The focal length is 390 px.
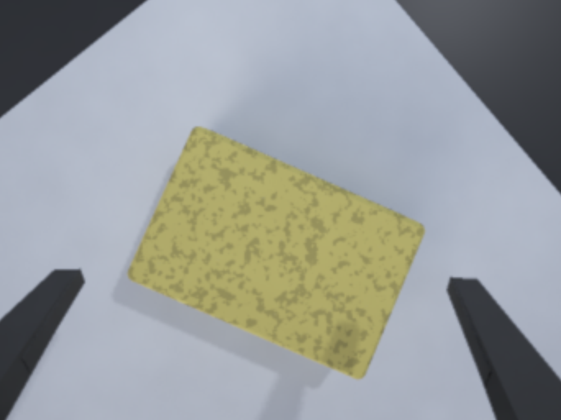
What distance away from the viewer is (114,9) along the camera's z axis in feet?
0.598

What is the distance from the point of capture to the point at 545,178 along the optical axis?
0.631 ft

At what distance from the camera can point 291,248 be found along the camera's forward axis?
0.541ft

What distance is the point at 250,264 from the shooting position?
0.166 metres

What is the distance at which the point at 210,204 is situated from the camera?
0.162 meters

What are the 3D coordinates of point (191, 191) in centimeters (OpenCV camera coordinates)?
(-3.6, -0.9, 16.2)

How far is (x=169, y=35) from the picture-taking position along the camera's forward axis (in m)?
0.182

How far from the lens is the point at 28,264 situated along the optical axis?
19.9 cm

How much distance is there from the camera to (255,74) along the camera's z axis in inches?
7.29

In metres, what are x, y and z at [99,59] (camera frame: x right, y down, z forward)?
(-0.089, -0.075, 0.184)

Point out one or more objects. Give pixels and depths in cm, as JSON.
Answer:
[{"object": "sponge", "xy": [278, 251], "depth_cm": 16.5}]
